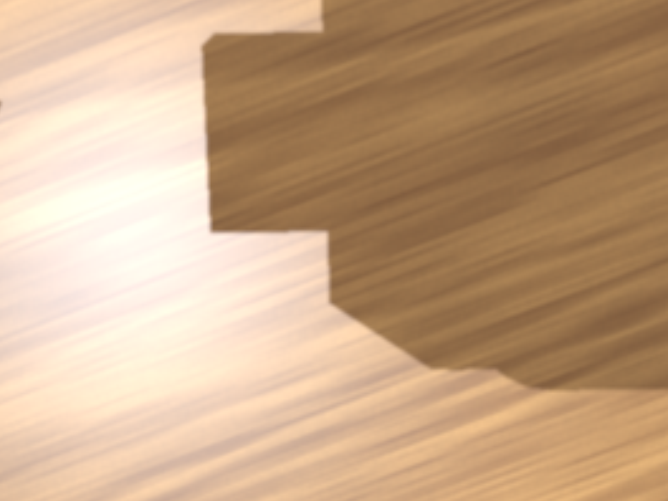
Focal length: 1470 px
Prompt: How much is the distance from the spot at pixel (206, 266) to the spot at pixel (330, 155)? Use centimeters.
Response: 1.9

Prompt: Estimate the camera's range to the spot at pixel (175, 345). Use centimeters.
Response: 16.9

Prompt: Are the camera and the spot at pixel (519, 454) separated by more than 30 cm? Return a boolean.
Response: False

